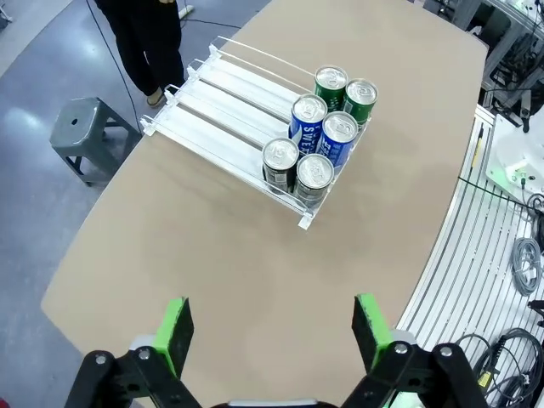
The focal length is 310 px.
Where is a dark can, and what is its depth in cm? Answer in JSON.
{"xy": [314, 167], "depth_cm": 42.1}
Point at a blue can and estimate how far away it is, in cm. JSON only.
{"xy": [308, 110], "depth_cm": 42.8}
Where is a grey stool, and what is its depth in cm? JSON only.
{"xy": [78, 133], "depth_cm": 112.2}
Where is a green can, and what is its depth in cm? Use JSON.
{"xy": [331, 78], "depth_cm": 44.5}
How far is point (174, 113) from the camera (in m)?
0.586
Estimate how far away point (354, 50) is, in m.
0.638
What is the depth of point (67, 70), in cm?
177.4
